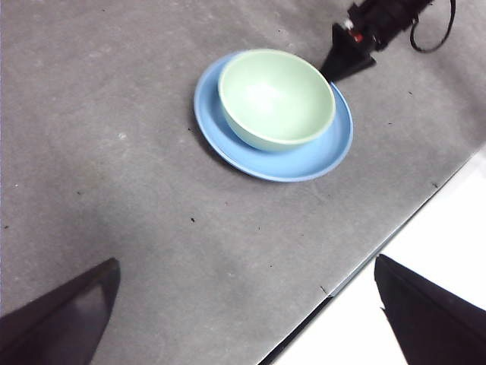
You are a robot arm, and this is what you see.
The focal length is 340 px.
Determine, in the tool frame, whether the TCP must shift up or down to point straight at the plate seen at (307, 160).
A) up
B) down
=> B
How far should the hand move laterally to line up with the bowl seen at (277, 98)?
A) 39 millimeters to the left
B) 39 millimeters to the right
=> B
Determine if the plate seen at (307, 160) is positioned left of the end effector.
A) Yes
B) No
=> B
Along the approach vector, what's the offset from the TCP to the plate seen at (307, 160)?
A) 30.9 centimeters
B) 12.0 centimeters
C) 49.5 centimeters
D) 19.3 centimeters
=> A
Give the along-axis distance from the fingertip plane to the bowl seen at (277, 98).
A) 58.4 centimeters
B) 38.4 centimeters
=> B
